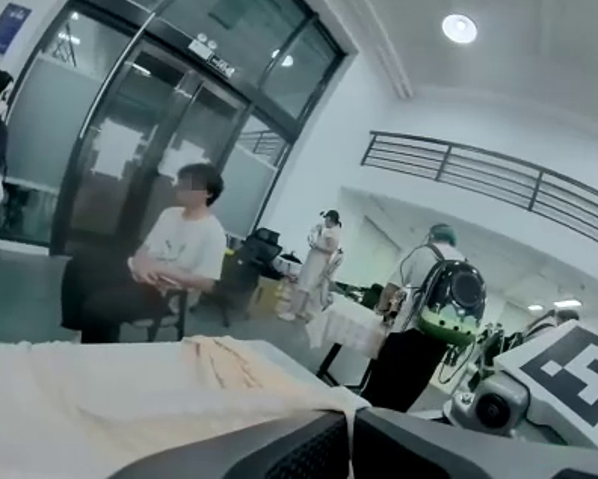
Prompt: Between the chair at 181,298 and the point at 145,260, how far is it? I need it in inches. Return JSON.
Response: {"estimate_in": 11.1}

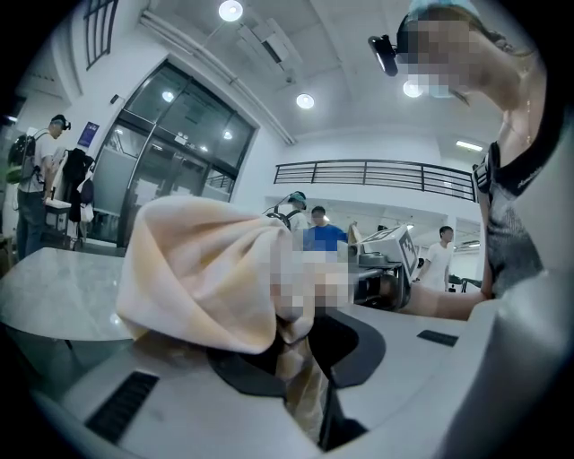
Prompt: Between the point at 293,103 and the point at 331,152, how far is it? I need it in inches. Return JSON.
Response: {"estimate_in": 73.3}

